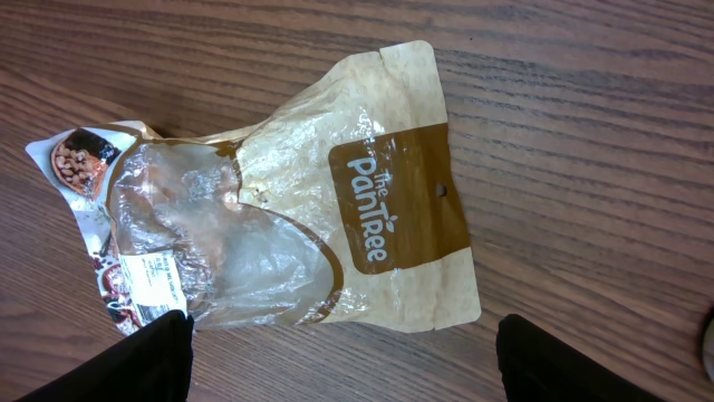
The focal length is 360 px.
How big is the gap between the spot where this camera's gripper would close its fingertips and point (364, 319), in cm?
12.1

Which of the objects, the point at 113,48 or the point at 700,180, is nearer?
the point at 700,180

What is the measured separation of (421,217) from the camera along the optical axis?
0.598 feet

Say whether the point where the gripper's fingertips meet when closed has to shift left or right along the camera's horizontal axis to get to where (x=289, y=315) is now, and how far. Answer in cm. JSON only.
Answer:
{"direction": "left", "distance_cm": 3.5}

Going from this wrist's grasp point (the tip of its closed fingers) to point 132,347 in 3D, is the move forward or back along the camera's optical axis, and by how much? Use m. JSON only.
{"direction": "back", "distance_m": 0.023}

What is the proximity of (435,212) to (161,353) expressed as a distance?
0.138 m

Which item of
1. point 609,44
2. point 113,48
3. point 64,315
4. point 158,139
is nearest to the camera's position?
point 609,44

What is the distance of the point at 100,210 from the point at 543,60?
0.254m

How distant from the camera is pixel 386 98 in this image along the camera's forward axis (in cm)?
17.7

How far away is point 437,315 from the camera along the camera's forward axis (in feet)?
0.659

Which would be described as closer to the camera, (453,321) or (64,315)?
(453,321)

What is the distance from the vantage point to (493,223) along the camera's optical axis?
7.68 inches

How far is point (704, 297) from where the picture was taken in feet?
0.593

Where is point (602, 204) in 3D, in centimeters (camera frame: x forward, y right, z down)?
(18.4, 12.8, 0.3)

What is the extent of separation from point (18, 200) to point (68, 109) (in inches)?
3.12

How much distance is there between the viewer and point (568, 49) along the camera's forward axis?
0.583 feet

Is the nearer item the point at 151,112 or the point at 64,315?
the point at 151,112

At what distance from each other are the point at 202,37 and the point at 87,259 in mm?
172

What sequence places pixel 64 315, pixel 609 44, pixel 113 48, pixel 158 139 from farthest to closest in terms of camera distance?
pixel 64 315 > pixel 113 48 > pixel 158 139 > pixel 609 44

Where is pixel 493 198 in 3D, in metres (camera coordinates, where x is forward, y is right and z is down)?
(0.193, 0.075, -0.001)

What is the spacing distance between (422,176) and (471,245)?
5.1 centimetres

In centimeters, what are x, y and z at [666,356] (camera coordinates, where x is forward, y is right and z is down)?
(18.8, 16.4, 8.2)

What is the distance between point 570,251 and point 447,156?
0.082 metres

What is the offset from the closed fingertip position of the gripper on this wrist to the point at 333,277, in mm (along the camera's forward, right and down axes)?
(96, -11, 6)

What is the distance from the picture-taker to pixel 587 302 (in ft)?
0.628

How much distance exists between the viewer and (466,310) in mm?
203

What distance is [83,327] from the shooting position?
10.16 inches
